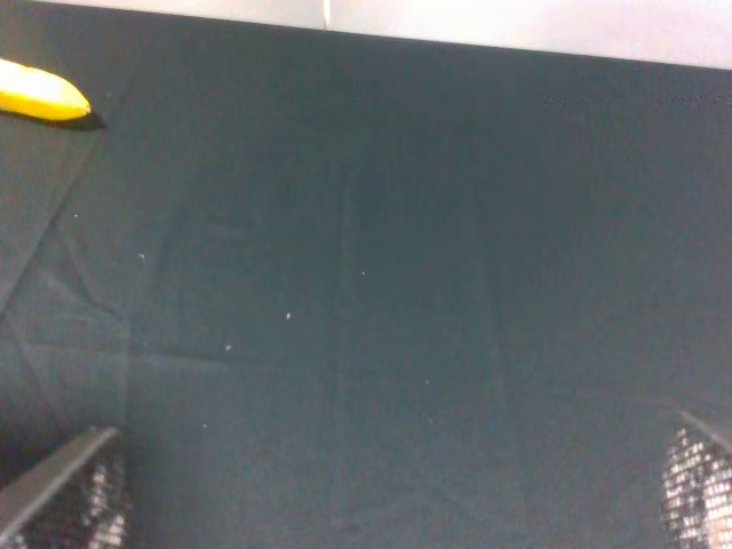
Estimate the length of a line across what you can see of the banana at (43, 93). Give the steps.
True size ~ 3.6 cm
Endpoints: (37, 117), (49, 72)
Size in the image = sqrt((49 - 37)**2 + (117 - 72)**2) = 47 px
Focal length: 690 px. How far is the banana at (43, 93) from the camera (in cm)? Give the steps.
Depth = focal length * true size / size in the image = 690 * 3.6 / 47 = 52.9 cm
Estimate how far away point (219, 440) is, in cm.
38.7
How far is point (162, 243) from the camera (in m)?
0.474
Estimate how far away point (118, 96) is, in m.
0.570
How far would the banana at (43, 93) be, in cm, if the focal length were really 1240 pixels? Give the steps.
Depth = focal length * true size / size in the image = 1240 * 3.6 / 47 = 95.0 cm
